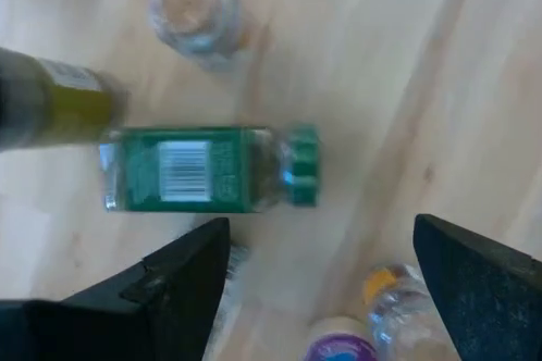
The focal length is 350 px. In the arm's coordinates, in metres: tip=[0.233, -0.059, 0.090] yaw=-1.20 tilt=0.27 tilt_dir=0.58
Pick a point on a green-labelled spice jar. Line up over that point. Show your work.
Green-labelled spice jar: pixel (207, 171)
Going straight down, the gripper lands at: (314, 197)
Offset right in the picture ≈ -0.052 m
Offset up in the picture ≈ 0.014 m
Picture right, in the arm's axes = (cos(yaw), sin(yaw)) = (cos(-1.20), sin(-1.20)) = (0.362, -0.932)
Picture up, in the arm's axes = (-sin(yaw), cos(yaw)) = (0.932, 0.362)
Move = offset right · picture right + offset up · picture up = -0.052 · (0.362, -0.932) + 0.014 · (0.932, 0.362) = (-0.006, 0.054) m
New position = tip + move = (0.233, -0.059) + (-0.006, 0.054) = (0.227, -0.005) m
Length of the move = √((-0.006)² + 0.054²) = 0.054 m
Already lined up (within 0.02 m)? 0.054 ≥ 0.02, so no
